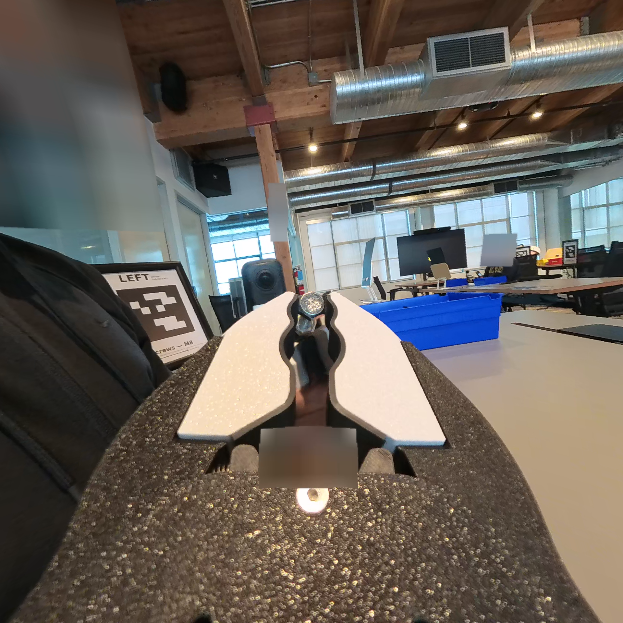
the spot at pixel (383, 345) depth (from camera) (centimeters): 9
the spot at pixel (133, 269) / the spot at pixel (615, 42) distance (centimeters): 428
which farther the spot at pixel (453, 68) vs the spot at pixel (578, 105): spot at pixel (578, 105)
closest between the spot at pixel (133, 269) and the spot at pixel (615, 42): spot at pixel (133, 269)
